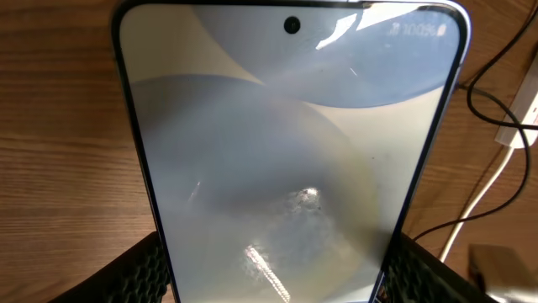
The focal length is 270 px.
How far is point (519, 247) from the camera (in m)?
0.622
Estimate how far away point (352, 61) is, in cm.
6.1
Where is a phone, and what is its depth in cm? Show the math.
Position in the image: (286, 151)
Edges: (138, 151), (428, 151)
Size in the image = 428 - 138 = 290 px
Real size: about 7.6 cm
Distance = focal length * real size / size in the image = 270 * 7.6 / 290 = 7.1 cm
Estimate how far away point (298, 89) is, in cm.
6.4
